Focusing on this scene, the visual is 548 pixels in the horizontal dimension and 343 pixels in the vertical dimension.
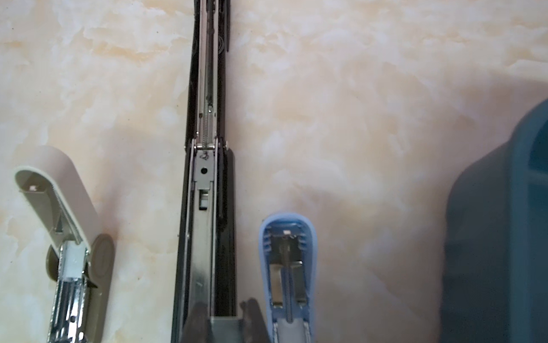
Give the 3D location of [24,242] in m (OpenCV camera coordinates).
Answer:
(-0.163, 0.044, 0.162)

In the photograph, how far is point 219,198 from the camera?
153 mm

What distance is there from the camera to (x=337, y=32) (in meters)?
0.222

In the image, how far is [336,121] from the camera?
20.1 cm

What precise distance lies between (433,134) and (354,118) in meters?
0.049

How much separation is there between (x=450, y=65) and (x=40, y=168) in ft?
0.841

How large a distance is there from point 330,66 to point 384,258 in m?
0.123

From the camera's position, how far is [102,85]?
19.6 cm

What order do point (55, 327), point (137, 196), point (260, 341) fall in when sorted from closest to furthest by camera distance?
1. point (260, 341)
2. point (55, 327)
3. point (137, 196)

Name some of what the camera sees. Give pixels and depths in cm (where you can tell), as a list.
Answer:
- long black stapler (209, 76): 17.4 cm
- small blue stapler (289, 265): 14.4 cm
- small beige stapler (68, 234): 14.1 cm
- tray (478, 230)

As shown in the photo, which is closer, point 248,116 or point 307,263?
point 307,263

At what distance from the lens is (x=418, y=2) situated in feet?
0.770

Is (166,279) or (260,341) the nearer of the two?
(260,341)

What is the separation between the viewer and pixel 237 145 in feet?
0.625

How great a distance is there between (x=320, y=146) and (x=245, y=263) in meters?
0.084

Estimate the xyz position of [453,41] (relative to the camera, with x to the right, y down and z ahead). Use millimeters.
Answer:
(125, -88, 226)

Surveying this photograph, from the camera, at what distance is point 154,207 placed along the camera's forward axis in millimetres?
175

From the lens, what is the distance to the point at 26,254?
0.160m
